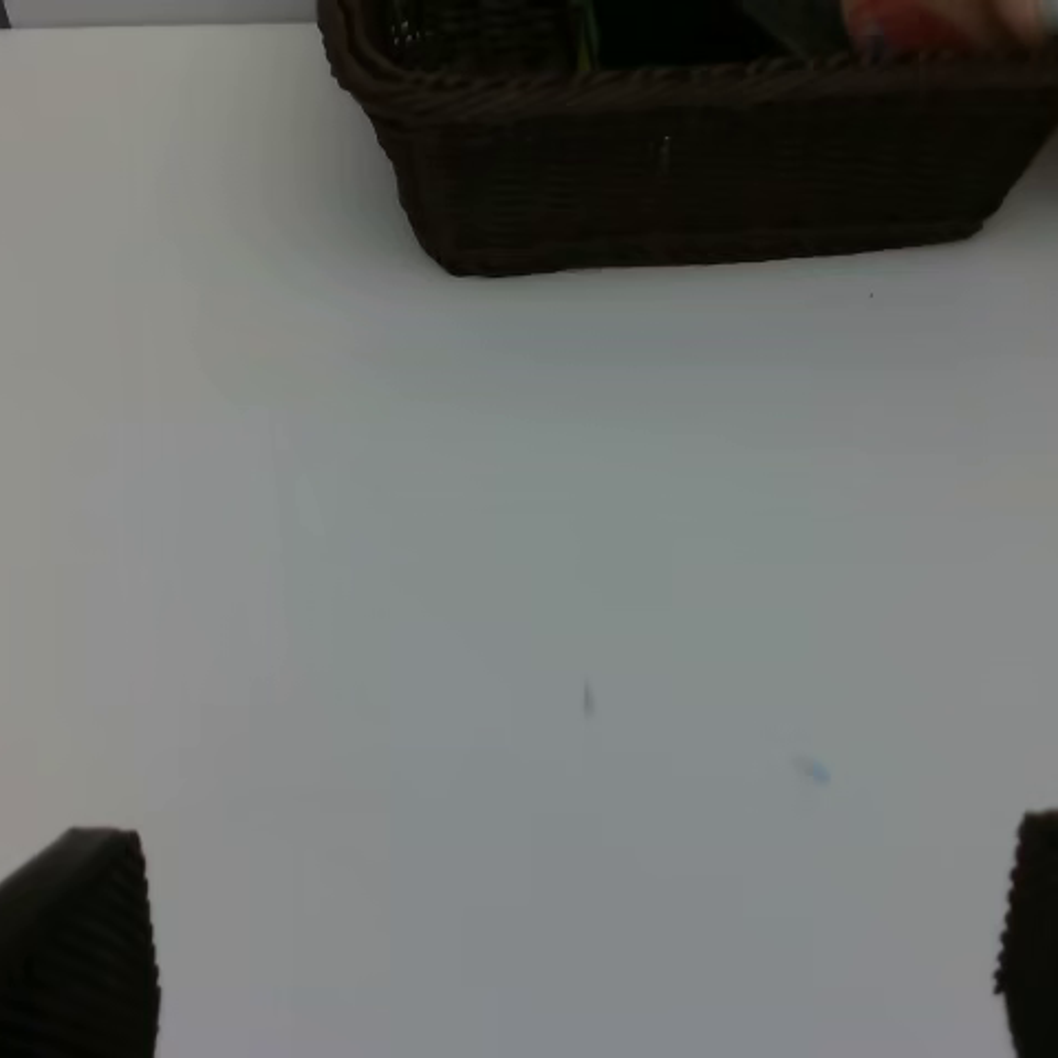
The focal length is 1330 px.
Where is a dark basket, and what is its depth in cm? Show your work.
Pixel: (708, 166)
Edge pixels: (378, 138), (1050, 138)
Span in the image = 1050 - 378 = 672 px
Physical span ≈ 25.0 cm
Distance from the camera = focal length × physical span / span in the image = 1330 × 25.0 / 672 = 49.5 cm
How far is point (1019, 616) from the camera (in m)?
0.461
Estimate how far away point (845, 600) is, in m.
0.460
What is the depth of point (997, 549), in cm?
47.7
